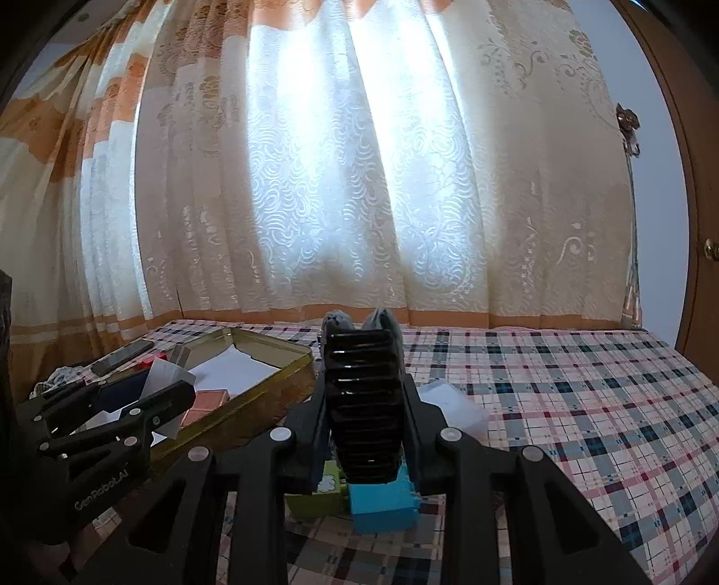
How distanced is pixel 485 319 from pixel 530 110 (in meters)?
0.38

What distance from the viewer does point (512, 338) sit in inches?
16.13

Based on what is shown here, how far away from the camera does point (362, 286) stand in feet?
1.63

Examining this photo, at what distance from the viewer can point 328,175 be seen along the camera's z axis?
45.2 cm

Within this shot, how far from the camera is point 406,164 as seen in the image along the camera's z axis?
1.314 feet

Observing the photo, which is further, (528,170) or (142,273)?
(142,273)

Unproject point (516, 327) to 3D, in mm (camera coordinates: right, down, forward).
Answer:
(274, 31, 438)

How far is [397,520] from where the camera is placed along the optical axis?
135mm

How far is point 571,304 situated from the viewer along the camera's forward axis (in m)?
0.40

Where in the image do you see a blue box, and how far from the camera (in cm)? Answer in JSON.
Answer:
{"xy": [382, 504], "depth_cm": 13.7}

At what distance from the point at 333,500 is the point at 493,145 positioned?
50.1cm

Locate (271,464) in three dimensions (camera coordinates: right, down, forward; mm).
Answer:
(-25, 41, 63)

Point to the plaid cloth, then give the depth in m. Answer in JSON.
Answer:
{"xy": [584, 405], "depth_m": 0.221}

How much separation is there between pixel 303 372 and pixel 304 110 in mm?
465

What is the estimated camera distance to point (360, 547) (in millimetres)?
129

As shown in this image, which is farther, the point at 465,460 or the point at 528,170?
the point at 528,170

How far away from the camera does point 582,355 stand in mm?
318

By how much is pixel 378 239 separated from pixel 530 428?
0.36m

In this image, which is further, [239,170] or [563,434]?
[239,170]
